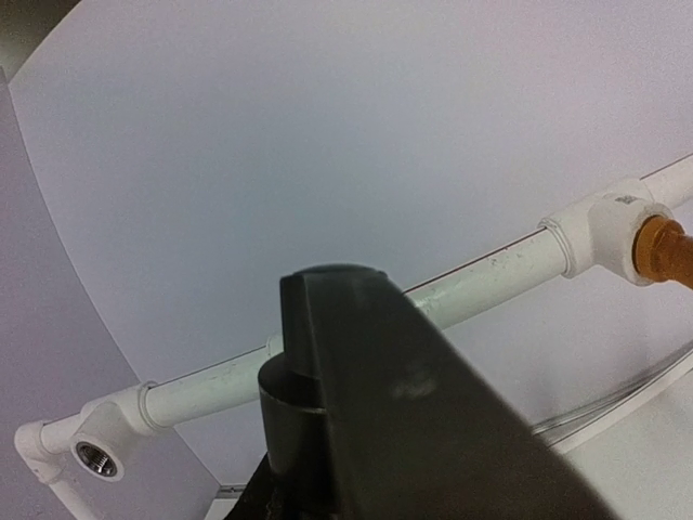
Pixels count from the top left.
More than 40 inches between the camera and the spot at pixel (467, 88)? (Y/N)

N

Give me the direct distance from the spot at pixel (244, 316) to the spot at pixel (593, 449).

~21.2 inches

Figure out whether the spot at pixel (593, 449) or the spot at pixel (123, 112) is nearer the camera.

The spot at pixel (593, 449)

